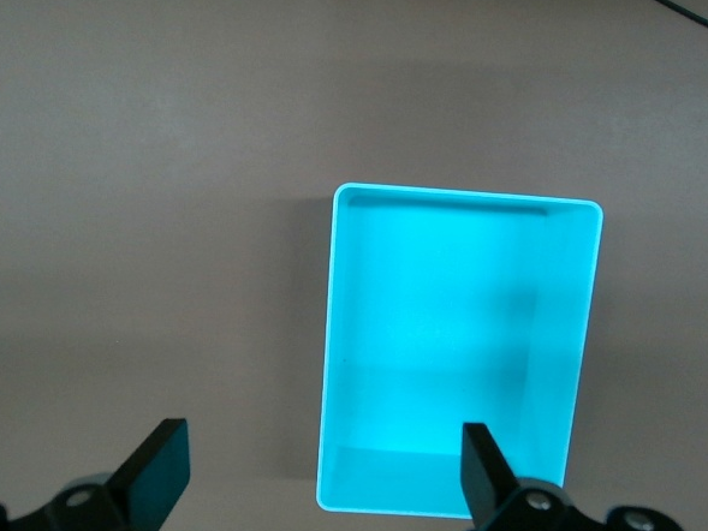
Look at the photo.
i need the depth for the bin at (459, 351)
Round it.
Roughly 54 cm from the viewpoint.

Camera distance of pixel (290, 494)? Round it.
I'd estimate 57 cm.

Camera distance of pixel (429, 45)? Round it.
The camera is 49 cm from pixel (429, 45).

